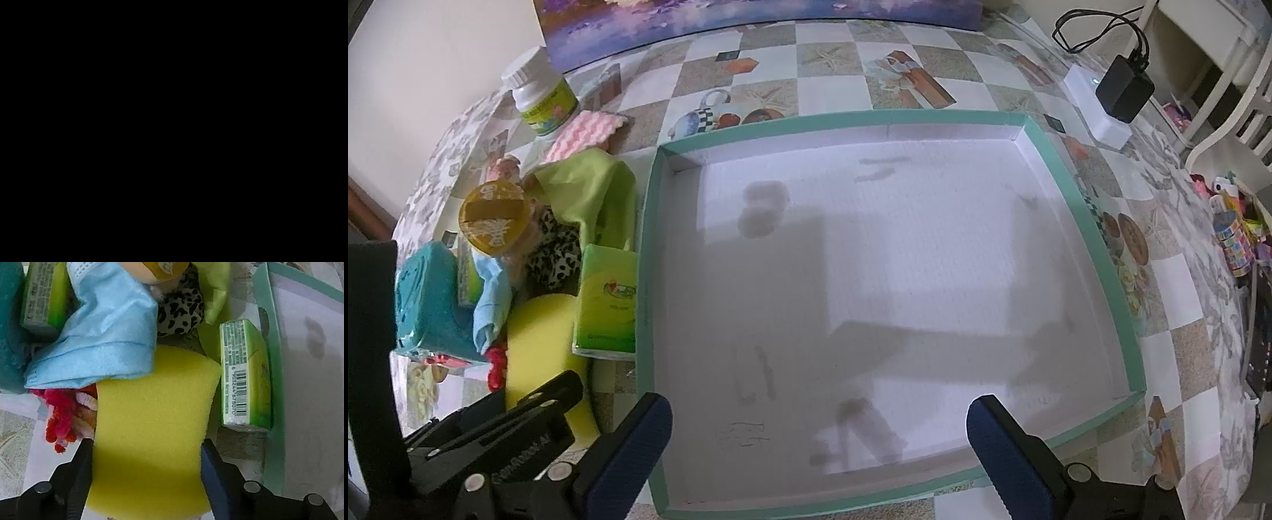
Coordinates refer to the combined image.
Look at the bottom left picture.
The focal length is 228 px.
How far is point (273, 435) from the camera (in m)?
0.131
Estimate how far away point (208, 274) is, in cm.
13.3
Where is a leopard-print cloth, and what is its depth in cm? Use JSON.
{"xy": [178, 312], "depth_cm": 13.7}
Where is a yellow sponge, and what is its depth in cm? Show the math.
Pixel: (154, 398)
Edge pixels: (96, 430), (204, 438)
Apparent size = sqrt((204 - 96)^2 + (438 - 430)^2) = 108 px
Real size: about 5.6 cm
Distance from the camera = focal length * real size / apparent size = 228 * 5.6 / 108 = 11.8 cm
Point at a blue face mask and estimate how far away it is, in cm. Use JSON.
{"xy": [109, 327], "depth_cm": 9.7}
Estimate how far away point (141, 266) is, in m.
0.082
